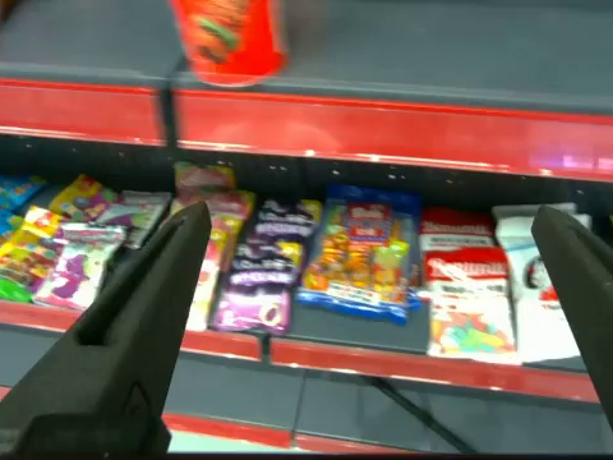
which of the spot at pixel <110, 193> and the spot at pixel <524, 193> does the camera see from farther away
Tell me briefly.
The spot at pixel <110, 193> is the farther one.
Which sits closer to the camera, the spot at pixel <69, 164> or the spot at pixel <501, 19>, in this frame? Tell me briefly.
The spot at pixel <501, 19>, by the look of it.
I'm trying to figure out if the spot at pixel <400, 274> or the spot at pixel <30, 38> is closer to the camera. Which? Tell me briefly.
The spot at pixel <30, 38> is nearer.
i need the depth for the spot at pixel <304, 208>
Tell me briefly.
That's 0.729 meters.
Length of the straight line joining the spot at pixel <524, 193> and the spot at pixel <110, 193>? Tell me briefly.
Around 0.751 meters, point to point.
